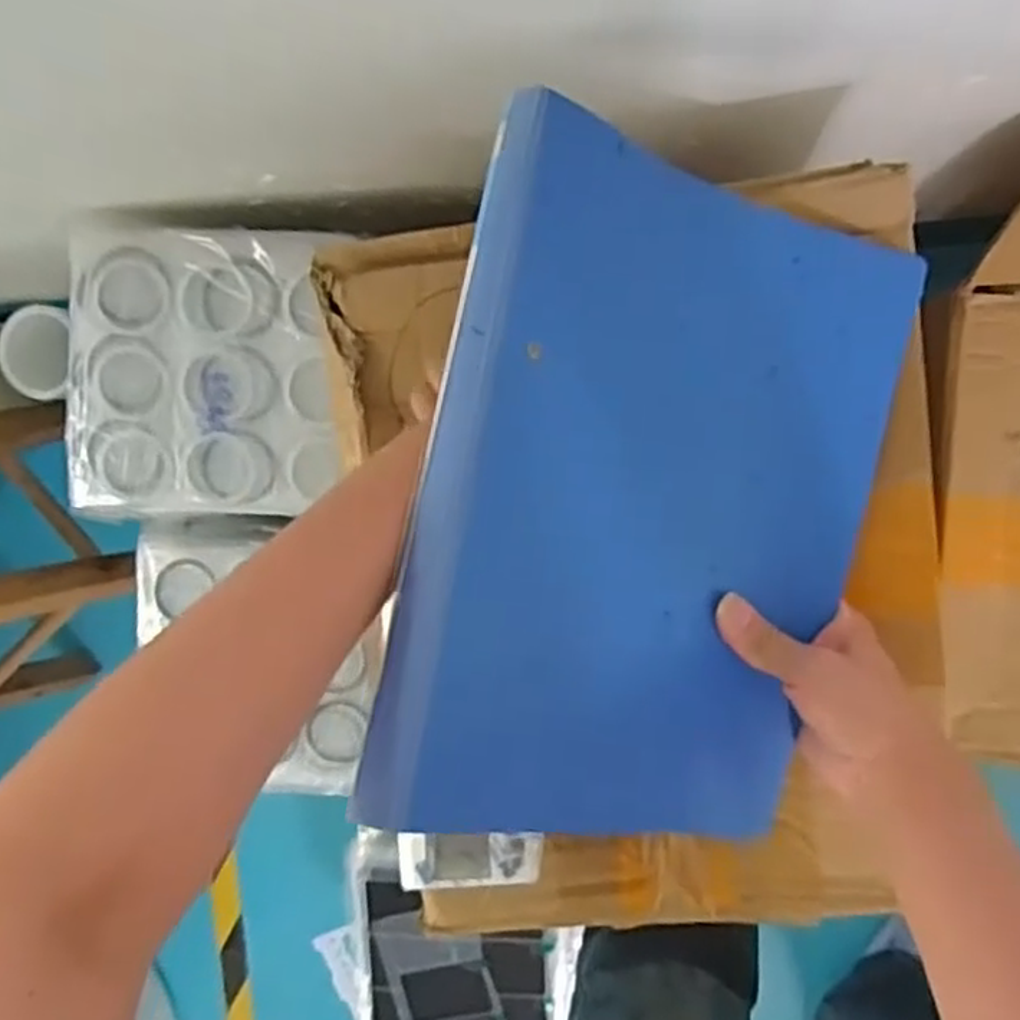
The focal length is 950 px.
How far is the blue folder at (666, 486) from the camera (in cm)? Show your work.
Endpoints: (560, 93), (394, 832)
Physical size ≈ 35.8 cm
Size in pixels = √((560 − 394)² + (832 − 93)²) = 757 px
Depth = focal length × physical size ÷ size in pixels = 950 × 35.8 ÷ 757 = 44.9 cm
